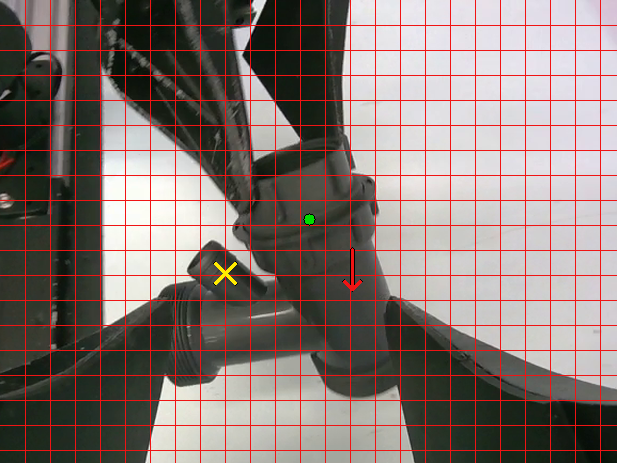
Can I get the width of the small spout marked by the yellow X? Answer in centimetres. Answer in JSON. {"result_cm": 1.9}
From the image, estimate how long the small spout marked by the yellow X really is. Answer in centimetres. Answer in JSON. {"result_cm": 3.7}
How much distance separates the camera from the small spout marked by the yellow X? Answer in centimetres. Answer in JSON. {"result_cm": 19.7}
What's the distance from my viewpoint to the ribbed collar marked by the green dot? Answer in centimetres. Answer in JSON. {"result_cm": 17.2}
